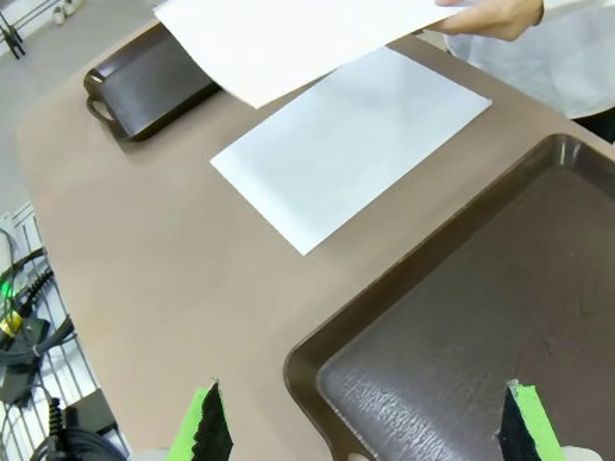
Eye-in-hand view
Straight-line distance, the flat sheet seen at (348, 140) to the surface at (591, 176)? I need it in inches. 11.2
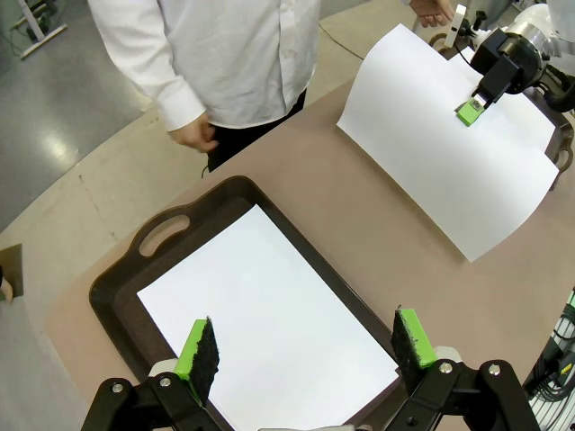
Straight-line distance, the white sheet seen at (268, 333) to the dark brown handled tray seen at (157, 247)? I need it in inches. 7.6
